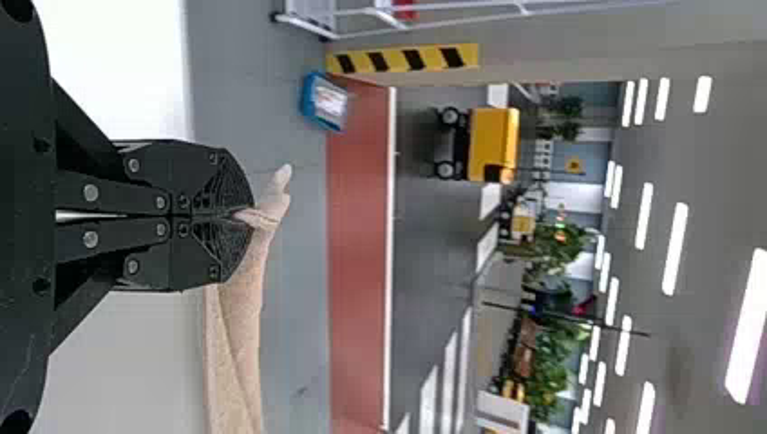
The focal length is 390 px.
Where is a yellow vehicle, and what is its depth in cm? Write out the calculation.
Location: (485, 140)
Edges: (475, 179), (480, 109)
Apparent size = √((480 − 475)² + (179 − 109)²) = 70 px
Real size ≈ 67.9 cm
Depth = focal length × real size ÷ apparent size = 390 × 67.9 ÷ 70 = 378.3 cm
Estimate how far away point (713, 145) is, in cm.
438.5
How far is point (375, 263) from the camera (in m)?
2.95
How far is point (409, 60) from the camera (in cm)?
188.2
